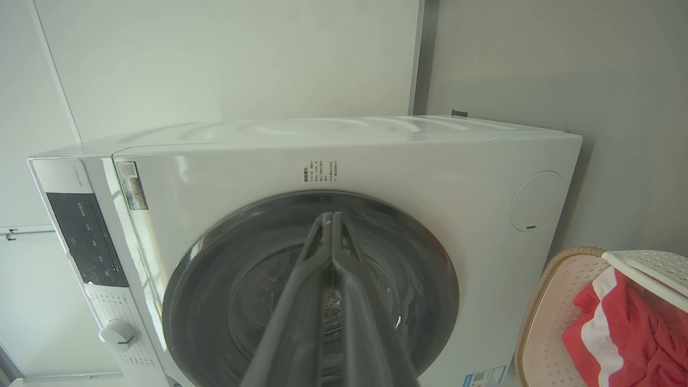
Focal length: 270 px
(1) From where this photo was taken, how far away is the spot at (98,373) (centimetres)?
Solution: 127.1 centimeters
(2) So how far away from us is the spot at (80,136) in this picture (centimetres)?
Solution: 90.5 centimeters
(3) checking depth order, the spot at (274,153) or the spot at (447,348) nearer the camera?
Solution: the spot at (274,153)
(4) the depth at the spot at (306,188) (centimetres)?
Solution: 39.3 centimeters
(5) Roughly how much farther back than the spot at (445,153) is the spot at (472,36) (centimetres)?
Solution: 36.4 centimeters
